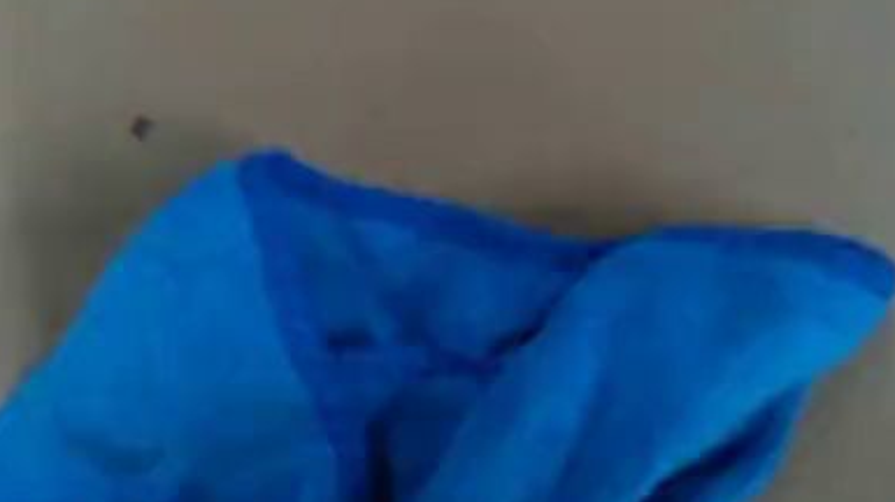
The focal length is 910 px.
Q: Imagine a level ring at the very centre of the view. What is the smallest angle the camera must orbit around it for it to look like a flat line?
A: 76°
